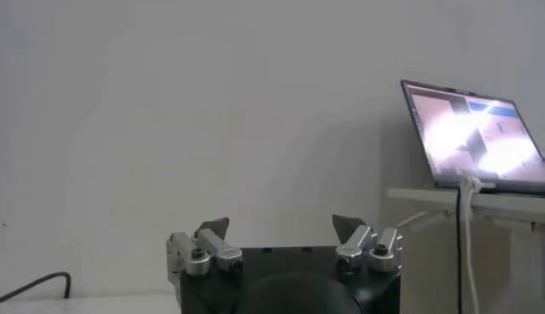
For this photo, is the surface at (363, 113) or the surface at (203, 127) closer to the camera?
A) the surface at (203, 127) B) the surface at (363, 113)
A
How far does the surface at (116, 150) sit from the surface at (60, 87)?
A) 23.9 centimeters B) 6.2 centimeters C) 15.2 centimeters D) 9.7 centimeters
C
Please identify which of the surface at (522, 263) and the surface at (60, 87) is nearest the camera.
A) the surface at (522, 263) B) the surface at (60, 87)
A
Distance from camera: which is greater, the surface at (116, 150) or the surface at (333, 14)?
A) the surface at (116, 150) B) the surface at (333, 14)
B
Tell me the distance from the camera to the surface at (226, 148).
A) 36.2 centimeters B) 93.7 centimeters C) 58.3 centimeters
C
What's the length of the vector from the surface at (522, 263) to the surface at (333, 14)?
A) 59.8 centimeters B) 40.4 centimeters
A
